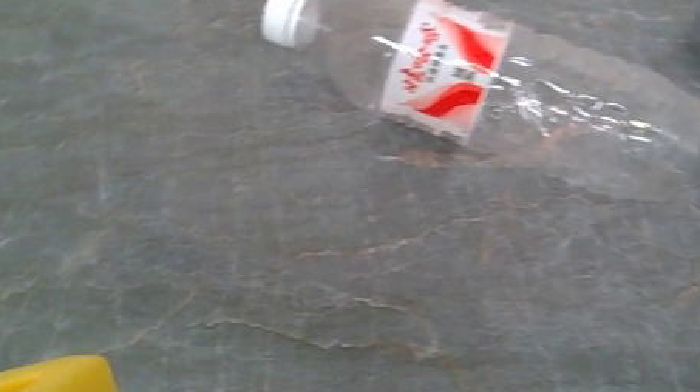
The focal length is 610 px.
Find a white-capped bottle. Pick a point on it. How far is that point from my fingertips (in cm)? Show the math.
Where the fingertips would meet: at (417, 388), depth ≈ 9.4 cm
White-capped bottle: at (529, 99), depth ≈ 28.5 cm
Forward = object depth - fingertip depth = 28.5 - 9.4 = 19.1 cm
Right of the fingertips ≈ 5.5 cm
Down from the fingertips ≈ -6.5 cm
Distance = sqrt(forward^2 + right^2 + down^2) = sqrt(19.1^2 + 5.5^2 + (-6.5)^2) = 20.9 cm
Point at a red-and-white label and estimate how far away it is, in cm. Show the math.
Position in the image: (450, 53)
Edge pixels: (421, 127), (465, 12)
Size in the image = sqrt((465 - 421)^2 + (127 - 12)^2) = 123 px
Real size ≈ 6.0 cm
Depth = focal length * real size / size in the image = 610 * 6.0 / 123 = 29.8 cm
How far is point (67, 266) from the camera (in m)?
0.257
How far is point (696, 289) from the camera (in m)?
0.305
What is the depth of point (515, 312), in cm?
28.1
